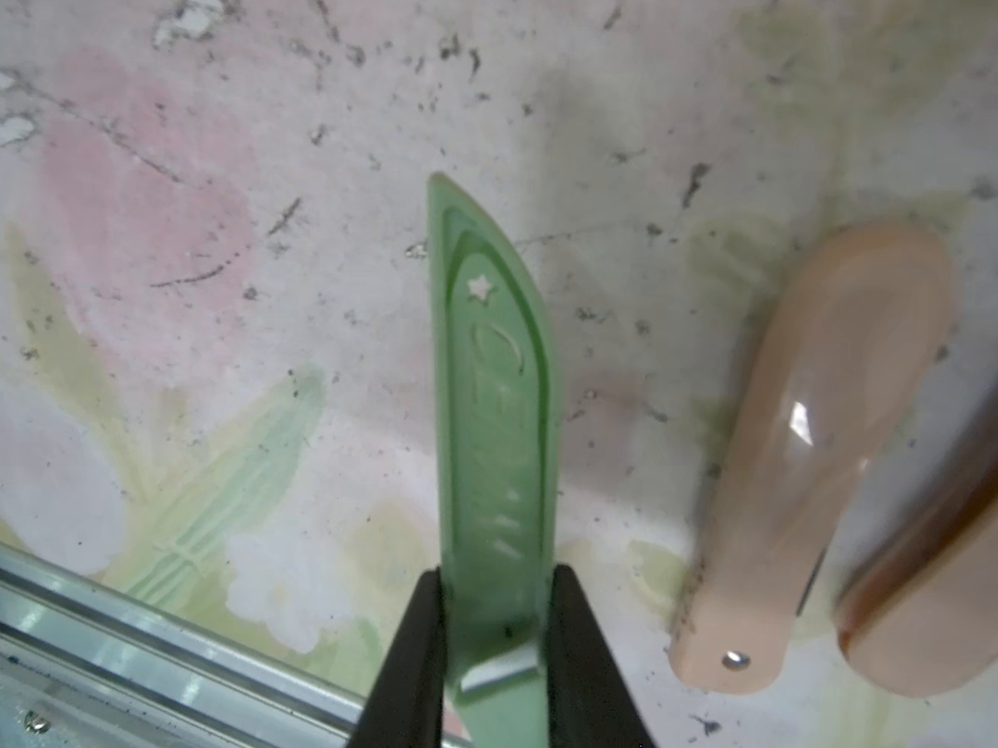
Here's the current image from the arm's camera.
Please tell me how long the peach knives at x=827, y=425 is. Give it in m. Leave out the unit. 0.100
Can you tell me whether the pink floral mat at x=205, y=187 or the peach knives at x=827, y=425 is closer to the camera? peach knives
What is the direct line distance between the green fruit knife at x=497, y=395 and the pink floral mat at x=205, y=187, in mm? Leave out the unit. 78
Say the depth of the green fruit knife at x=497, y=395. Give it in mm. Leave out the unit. 80
